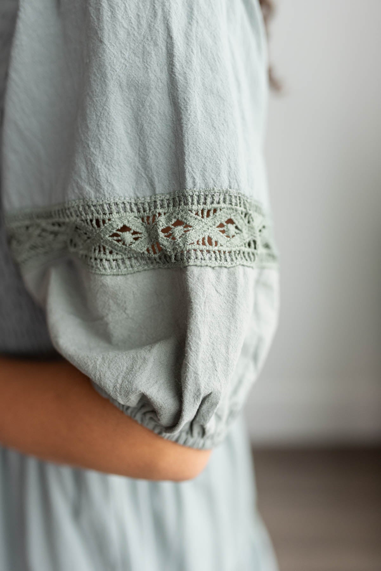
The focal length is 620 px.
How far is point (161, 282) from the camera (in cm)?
40.6
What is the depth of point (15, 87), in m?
0.42
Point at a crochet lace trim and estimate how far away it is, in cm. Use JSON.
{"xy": [147, 232], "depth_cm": 40.5}
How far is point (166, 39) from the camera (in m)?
0.38
